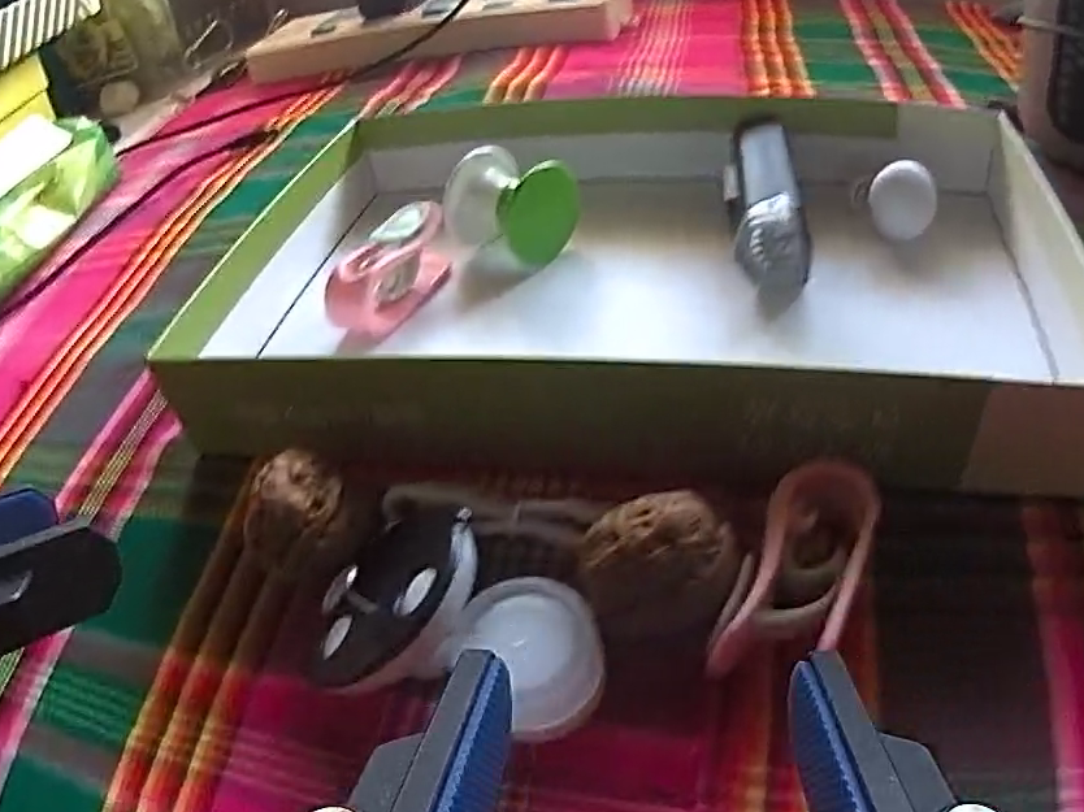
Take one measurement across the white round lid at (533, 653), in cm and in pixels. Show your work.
Physical size ≈ 3.0 cm
Edge pixels: (475, 597), (593, 710)
Size in the image = √((593 - 475)² + (710 - 597)²) = 163 px
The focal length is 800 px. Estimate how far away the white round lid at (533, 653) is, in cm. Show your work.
Distance = focal length × physical size / size in the image = 800 × 3.0 / 163 = 14.7 cm
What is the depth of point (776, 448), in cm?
17.1
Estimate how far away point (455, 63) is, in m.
0.41
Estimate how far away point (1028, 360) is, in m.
0.20
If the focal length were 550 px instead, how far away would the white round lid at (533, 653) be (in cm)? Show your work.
Distance = focal length × physical size / size in the image = 550 × 3.0 / 163 = 10.1 cm
